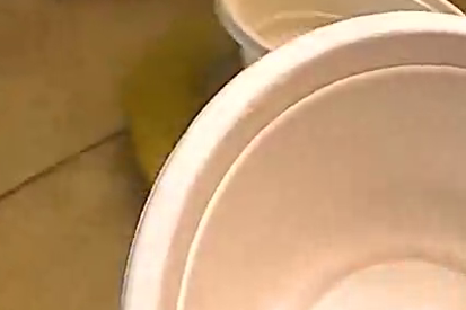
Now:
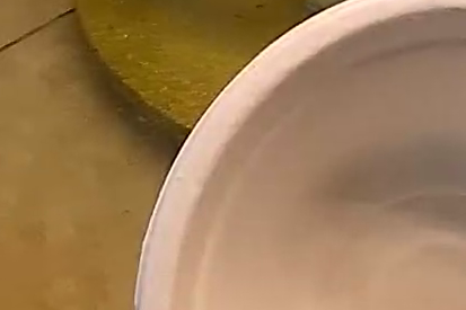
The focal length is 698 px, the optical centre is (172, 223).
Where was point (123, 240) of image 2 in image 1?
out of view
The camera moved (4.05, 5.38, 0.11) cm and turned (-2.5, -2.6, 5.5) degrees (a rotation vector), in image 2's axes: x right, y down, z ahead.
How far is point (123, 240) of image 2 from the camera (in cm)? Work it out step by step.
Match in image 1: out of view, so can't triangulate
Depth ≈ 26.9 cm
